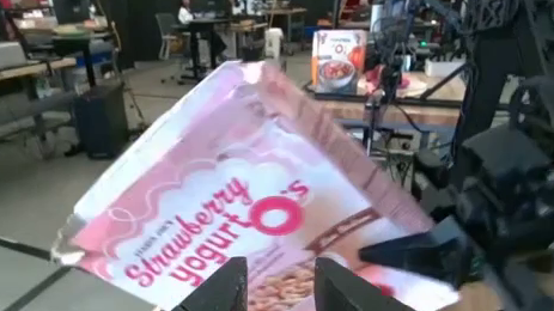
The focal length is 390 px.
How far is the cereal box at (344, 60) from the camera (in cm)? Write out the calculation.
Actual span: about 24.6 cm
Edges: (311, 59), (364, 62)
Span in the image = sqrt((364 - 311)^2 + (62 - 59)^2) = 53 px
Depth = focal length * actual span / span in the image = 390 * 24.6 / 53 = 181.0 cm
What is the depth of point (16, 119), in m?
3.28
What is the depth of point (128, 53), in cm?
573.3
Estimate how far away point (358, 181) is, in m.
0.27
